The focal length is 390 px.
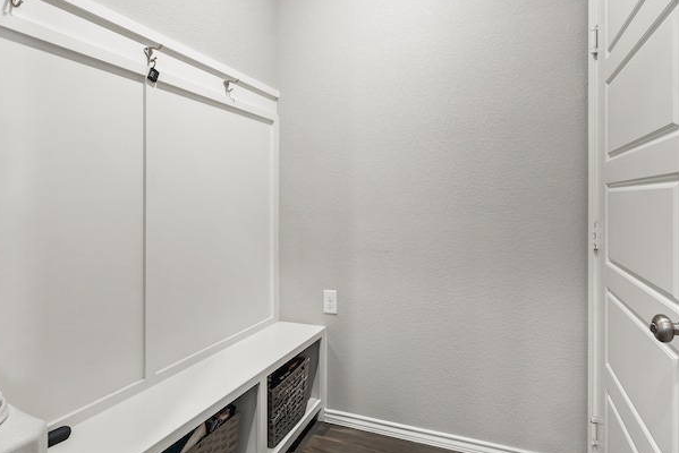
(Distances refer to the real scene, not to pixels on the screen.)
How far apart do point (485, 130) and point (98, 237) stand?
1564 millimetres

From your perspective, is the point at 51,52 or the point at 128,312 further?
the point at 128,312

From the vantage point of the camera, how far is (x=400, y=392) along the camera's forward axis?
1.90 metres

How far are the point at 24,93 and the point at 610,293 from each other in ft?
6.26

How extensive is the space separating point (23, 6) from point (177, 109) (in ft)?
1.69

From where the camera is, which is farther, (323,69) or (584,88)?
(323,69)

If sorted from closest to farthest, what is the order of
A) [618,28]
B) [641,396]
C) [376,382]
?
[641,396]
[618,28]
[376,382]

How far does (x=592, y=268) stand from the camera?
1523mm

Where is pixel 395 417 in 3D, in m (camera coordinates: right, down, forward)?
(0.28, 0.95, 1.91)

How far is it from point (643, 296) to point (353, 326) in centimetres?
128

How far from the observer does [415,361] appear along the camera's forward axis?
1.87m

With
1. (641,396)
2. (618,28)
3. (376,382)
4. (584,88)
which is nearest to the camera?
(641,396)

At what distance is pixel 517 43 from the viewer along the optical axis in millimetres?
1669

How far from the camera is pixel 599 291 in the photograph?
148 centimetres

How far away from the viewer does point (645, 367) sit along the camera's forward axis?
38.1 inches

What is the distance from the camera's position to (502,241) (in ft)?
5.61

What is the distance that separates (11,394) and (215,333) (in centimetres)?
74

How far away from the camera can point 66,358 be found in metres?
1.14

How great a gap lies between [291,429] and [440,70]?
1790 millimetres

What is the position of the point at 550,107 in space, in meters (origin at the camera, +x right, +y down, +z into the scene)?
(0.90, -0.51, 1.63)

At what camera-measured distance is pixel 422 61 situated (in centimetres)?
182

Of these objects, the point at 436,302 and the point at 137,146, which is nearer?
the point at 137,146

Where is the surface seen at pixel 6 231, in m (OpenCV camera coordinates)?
(-0.85, 0.01, 1.01)
